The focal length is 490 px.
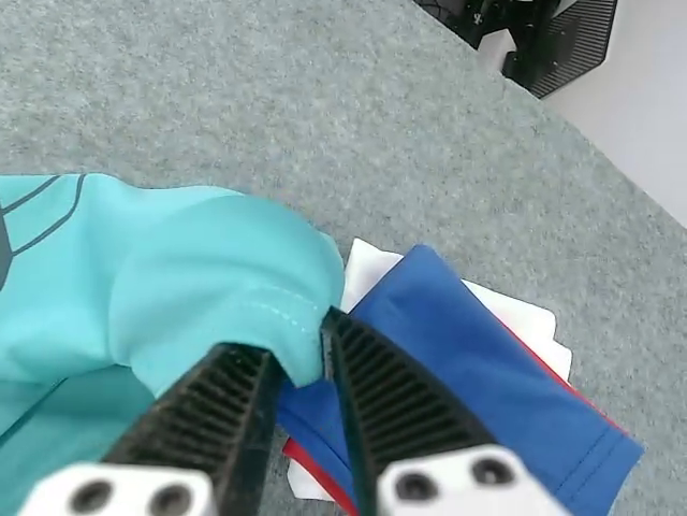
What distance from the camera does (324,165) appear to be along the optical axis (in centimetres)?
31.6

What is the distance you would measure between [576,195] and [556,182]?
0.02 meters

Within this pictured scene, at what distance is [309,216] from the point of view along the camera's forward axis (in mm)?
305

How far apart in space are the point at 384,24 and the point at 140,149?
0.654 feet

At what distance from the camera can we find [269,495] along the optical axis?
266mm

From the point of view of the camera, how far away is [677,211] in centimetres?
71.4

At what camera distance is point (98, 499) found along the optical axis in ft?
0.24

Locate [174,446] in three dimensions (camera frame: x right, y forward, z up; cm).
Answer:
(-2.9, 8.5, -3.4)

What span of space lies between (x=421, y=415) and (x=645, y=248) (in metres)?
0.41

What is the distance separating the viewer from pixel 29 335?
0.17 meters

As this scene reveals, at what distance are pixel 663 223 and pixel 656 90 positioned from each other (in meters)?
0.56

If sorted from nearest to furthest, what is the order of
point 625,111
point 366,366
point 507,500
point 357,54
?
point 507,500 → point 366,366 → point 357,54 → point 625,111

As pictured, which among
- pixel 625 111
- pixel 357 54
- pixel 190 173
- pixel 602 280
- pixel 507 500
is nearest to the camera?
pixel 507 500

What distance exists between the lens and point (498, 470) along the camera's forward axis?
0.08 meters

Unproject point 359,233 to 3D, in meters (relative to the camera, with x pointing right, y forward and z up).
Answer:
(0.014, 0.316, 0.012)

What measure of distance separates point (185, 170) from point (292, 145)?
0.07m

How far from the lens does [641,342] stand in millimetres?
394

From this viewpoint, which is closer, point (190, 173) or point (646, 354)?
point (190, 173)

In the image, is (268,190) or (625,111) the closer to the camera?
(268,190)

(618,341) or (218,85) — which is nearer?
(218,85)

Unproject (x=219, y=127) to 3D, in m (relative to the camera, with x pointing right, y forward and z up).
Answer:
(-0.071, 0.294, 0.075)

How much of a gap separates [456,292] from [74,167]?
0.726 feet

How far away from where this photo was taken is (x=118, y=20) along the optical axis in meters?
0.28
